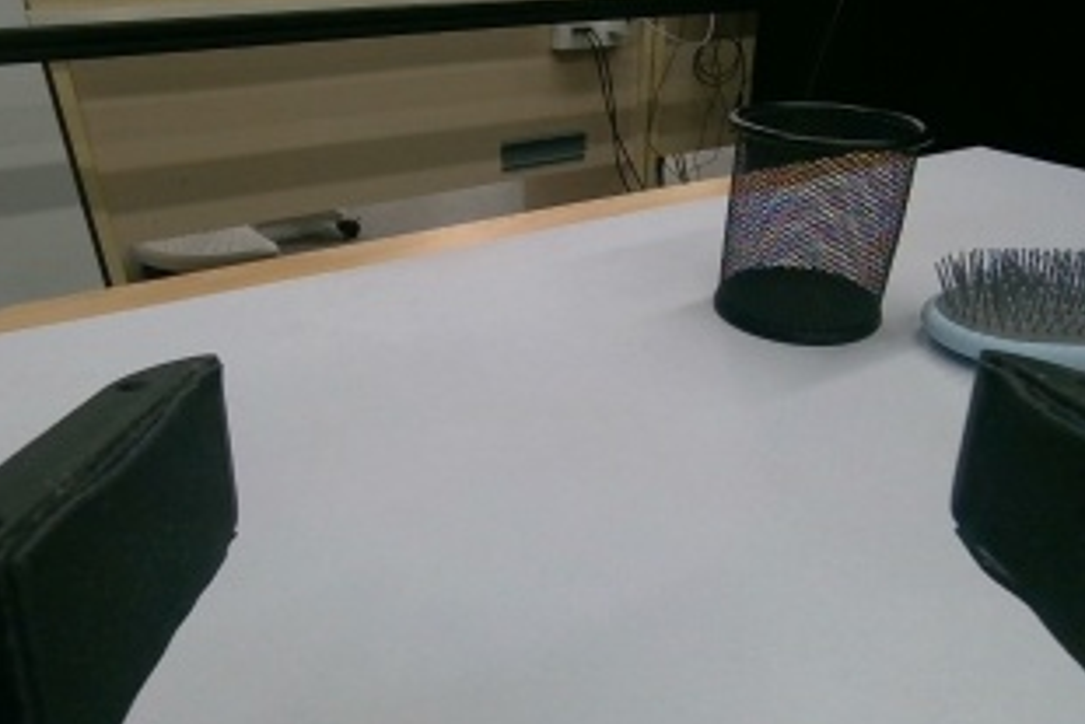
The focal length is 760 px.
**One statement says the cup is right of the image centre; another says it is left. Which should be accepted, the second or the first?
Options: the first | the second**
the first

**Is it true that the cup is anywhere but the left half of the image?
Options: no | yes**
yes

